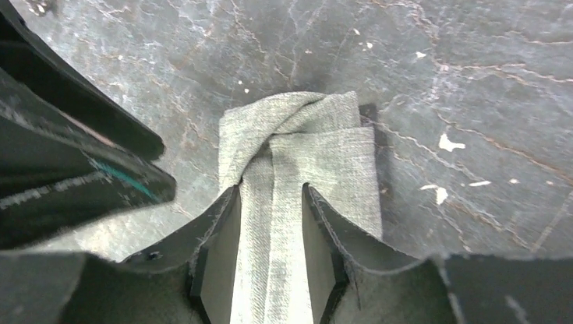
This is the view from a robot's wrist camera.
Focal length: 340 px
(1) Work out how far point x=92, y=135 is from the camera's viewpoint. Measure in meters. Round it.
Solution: 0.12 m
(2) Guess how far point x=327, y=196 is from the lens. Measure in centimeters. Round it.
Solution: 18 cm
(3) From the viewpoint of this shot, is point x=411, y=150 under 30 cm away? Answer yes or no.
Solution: yes
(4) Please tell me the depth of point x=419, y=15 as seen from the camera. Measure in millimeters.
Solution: 169 mm
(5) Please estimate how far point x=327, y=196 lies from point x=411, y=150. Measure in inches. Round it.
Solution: 2 in
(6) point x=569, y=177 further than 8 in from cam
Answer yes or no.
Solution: no
